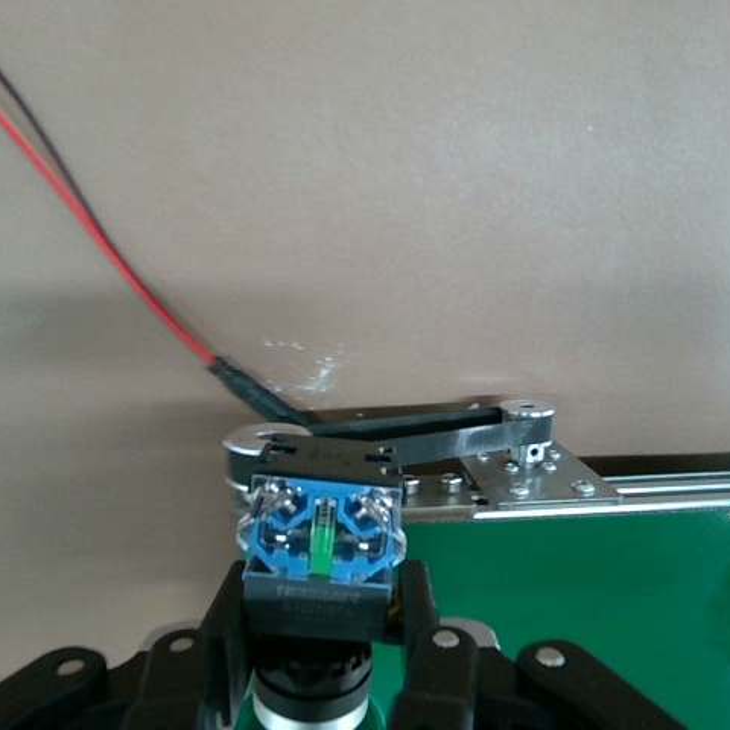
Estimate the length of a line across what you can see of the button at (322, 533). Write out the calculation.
Actual size ≈ 1.8 cm
Endpoints: (320, 579), (325, 498)
Size in the image = √((325 - 320)² + (579 - 498)²) = 81 px
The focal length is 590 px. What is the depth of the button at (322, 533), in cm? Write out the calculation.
Depth = focal length × actual size / size in the image = 590 × 1.8 / 81 = 13.1 cm
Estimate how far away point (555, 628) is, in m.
0.215
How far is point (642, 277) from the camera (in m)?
0.260
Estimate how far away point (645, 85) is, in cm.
24.1
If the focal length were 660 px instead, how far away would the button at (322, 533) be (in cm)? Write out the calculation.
Depth = focal length × actual size / size in the image = 660 × 1.8 / 81 = 14.7 cm
